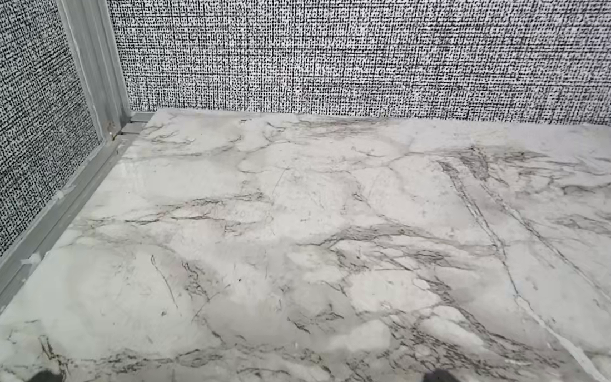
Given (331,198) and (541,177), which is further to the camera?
(541,177)

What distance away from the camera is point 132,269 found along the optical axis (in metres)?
0.257

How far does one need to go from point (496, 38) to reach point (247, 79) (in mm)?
274

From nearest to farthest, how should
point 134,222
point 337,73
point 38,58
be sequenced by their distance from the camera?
1. point 134,222
2. point 38,58
3. point 337,73

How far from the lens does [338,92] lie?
1.538ft

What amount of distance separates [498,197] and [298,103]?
9.20 inches

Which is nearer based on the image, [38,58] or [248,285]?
[248,285]

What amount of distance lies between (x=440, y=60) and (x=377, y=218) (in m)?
0.225

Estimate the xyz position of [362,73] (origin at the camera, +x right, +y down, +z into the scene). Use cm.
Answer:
(6.3, -13.1, 46.0)

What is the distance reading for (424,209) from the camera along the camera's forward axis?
33.4cm

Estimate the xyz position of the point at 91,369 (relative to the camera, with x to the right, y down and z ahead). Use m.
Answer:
(-0.125, 0.098, 0.202)

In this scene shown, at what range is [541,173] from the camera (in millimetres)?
383

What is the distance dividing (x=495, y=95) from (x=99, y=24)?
47.2 centimetres

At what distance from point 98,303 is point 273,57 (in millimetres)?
329

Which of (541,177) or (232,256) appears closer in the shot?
(232,256)

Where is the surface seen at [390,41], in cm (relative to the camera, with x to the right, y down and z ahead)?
(9.0, -15.8, 44.3)

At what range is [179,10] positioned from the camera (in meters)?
0.424

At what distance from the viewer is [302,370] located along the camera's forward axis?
0.721ft

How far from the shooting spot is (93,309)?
23.0 cm

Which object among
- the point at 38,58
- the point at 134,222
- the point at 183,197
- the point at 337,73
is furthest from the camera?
the point at 337,73

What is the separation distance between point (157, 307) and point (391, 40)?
364 mm

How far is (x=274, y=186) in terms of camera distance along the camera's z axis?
34.1cm

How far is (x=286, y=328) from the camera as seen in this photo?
0.237 metres
